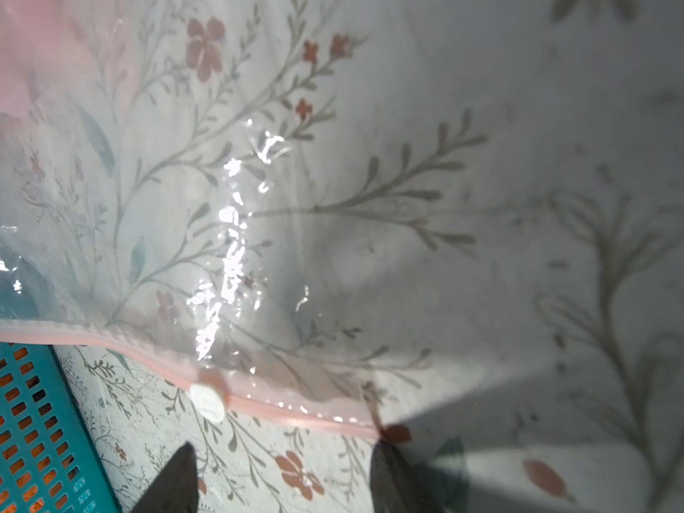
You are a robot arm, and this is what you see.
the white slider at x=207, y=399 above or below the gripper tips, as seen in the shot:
above
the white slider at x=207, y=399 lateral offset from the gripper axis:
left by 4 cm
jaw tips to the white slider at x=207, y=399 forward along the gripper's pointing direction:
4 cm
